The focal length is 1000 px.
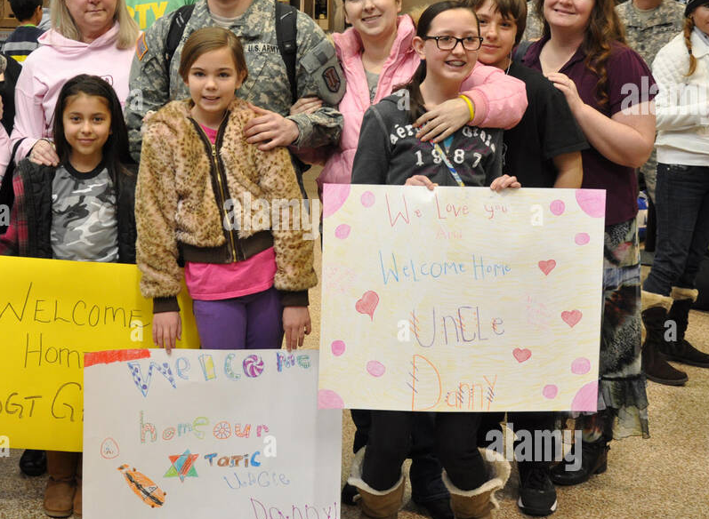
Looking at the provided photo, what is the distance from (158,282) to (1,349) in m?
0.58

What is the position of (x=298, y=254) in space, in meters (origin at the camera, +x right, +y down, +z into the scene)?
(-0.16, -0.01, 2.90)

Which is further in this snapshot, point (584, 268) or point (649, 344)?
point (649, 344)

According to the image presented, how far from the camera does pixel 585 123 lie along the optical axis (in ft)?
10.00

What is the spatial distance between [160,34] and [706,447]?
2.66m

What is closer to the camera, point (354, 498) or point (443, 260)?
point (443, 260)

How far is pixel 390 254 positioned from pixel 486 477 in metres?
0.76

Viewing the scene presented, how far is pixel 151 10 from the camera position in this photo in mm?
3378

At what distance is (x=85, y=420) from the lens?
2905 millimetres

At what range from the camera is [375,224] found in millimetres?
2713

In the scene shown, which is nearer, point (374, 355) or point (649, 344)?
point (374, 355)

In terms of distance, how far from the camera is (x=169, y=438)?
2.93 meters

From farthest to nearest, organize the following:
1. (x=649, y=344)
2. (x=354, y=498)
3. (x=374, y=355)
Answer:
(x=649, y=344) > (x=354, y=498) > (x=374, y=355)

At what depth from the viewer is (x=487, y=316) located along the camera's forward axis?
2.80m

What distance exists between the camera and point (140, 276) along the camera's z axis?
2988mm

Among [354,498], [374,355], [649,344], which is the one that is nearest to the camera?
[374,355]

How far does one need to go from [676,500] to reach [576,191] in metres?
1.40

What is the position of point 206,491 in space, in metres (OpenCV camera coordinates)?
(-0.44, 0.69, 2.96)

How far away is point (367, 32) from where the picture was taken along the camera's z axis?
9.97ft

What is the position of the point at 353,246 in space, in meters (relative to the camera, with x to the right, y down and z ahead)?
(0.00, -0.03, 2.72)

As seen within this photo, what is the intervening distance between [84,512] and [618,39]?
7.17ft

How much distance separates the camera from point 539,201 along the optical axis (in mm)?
2767

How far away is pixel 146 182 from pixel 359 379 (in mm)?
837
